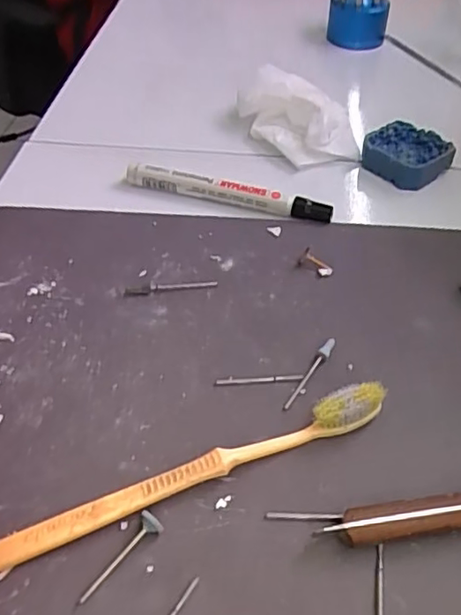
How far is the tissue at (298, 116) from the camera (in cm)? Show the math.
Edges: (248, 84), (358, 161)
Actual size across the line of sight ≈ 10.5 cm
Size in the image = sqrt((358 - 248)^2 + (161 - 84)^2) = 134 px
Focal length ≈ 590 px
Distance = focal length * actual size / size in the image = 590 * 10.5 / 134 = 46.2 cm
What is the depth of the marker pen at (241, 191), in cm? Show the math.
Edges: (127, 171), (333, 214)
Actual size across the line of sight ≈ 14.3 cm
Size in the image = sqrt((333 - 127)^2 + (214 - 171)^2) = 210 px
Distance = focal length * actual size / size in the image = 590 * 14.3 / 210 = 40.2 cm
